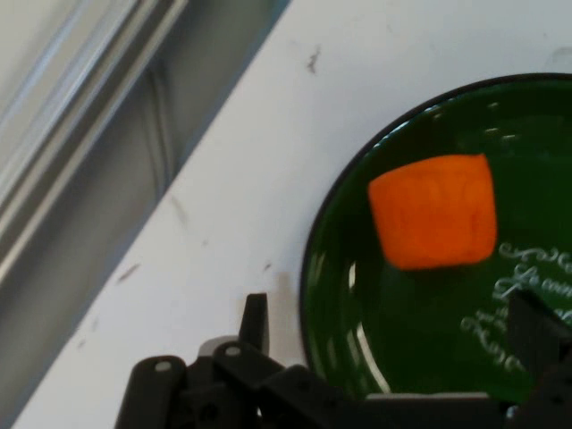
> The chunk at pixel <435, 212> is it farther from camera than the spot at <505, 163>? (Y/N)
N.
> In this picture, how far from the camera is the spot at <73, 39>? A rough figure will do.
Approximately 0.44 metres.
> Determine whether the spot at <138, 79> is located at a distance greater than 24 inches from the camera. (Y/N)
N.
